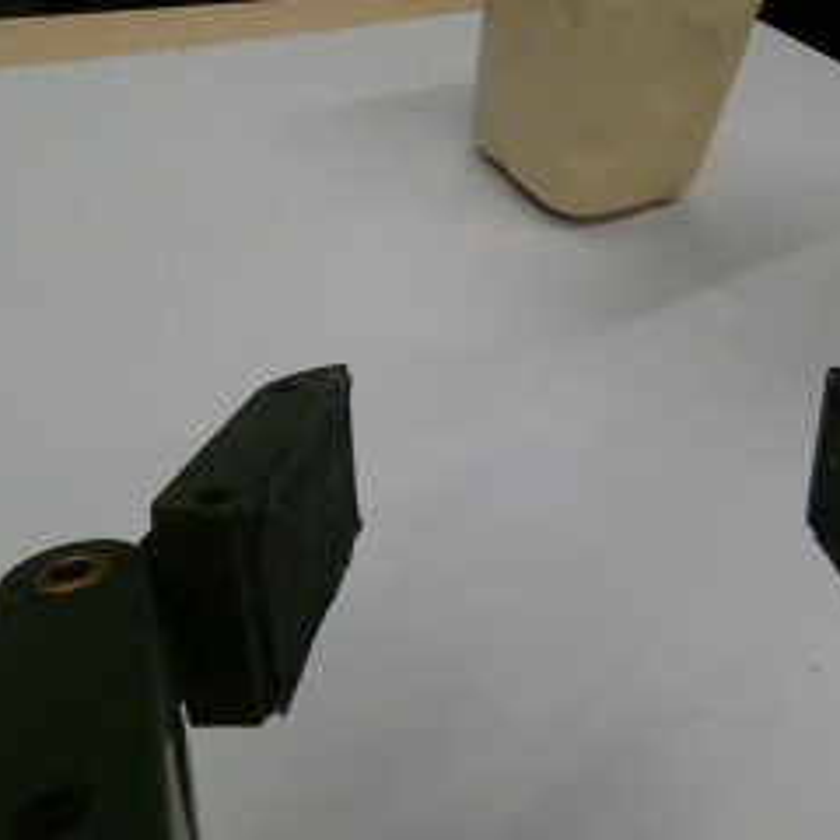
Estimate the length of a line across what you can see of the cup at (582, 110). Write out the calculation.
True span ≈ 10.0 cm
Opposite edges: (474, 110), (722, 110)
Span in pixels = 722 - 474 = 248 px
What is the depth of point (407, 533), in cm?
19.3
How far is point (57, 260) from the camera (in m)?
0.238
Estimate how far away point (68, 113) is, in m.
0.297
